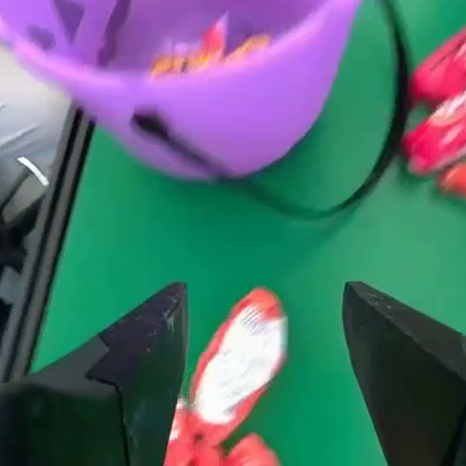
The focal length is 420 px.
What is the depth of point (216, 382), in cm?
22.6
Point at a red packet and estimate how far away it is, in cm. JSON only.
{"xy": [242, 360], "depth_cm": 23.0}
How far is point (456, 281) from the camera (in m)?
0.241
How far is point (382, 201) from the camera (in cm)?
26.1
